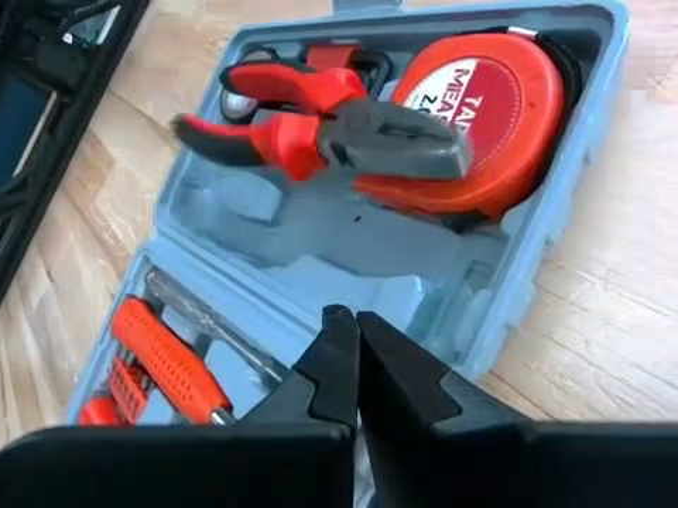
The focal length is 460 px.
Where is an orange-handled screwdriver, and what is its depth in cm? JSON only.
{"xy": [177, 367], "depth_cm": 20.6}
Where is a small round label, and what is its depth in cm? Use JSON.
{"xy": [468, 93], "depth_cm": 14.1}
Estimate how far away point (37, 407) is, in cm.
35.1
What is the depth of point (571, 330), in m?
0.13
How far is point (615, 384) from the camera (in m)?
0.12
